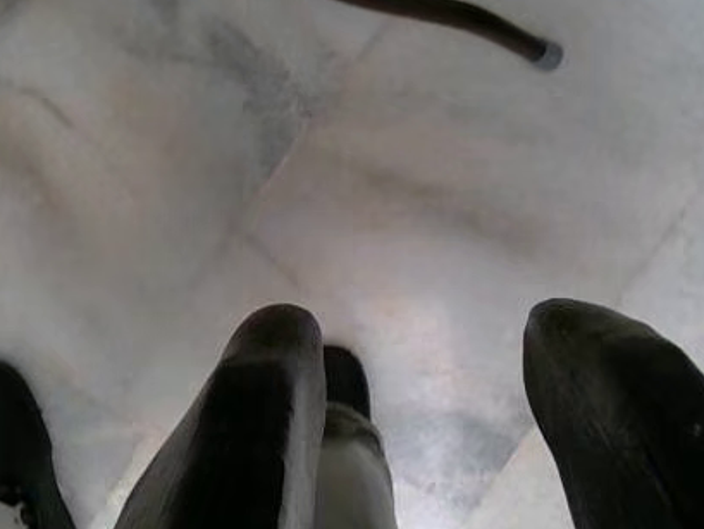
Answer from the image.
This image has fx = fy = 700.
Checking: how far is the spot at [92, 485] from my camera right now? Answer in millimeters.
about 616 mm

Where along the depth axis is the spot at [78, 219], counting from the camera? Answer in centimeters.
about 63.3 cm

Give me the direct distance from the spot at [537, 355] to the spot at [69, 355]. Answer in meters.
about 0.603 m

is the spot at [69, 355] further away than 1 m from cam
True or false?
false

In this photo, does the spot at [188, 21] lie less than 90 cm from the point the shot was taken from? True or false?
true

